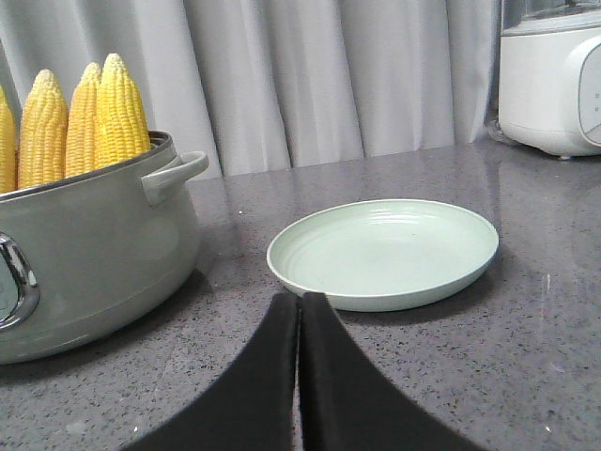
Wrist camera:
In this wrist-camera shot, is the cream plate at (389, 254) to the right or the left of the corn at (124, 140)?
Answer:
right
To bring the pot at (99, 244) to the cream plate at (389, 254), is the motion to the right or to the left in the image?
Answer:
right
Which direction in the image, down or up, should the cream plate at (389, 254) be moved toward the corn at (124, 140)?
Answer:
up
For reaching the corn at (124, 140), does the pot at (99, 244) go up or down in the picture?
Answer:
up
